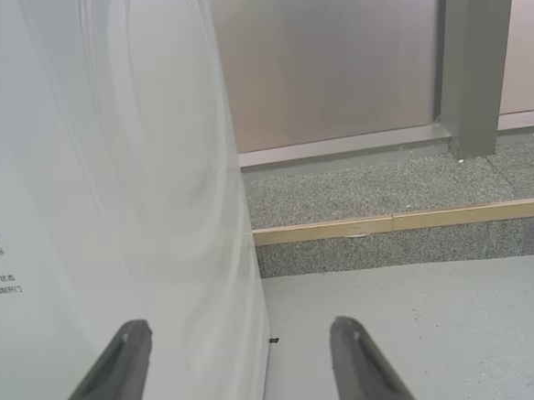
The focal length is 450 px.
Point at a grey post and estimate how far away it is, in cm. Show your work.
Location: (474, 42)
Edges: (442, 45), (506, 49)
Apparent size = sqrt((506 - 442)^2 + (49 - 45)^2) = 64 px
Physical size ≈ 12.7 cm
Depth = focal length * physical size / apparent size = 450 * 12.7 / 64 = 89.3 cm
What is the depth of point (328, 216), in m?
0.92
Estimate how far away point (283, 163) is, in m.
1.12
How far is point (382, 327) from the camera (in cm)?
77.9
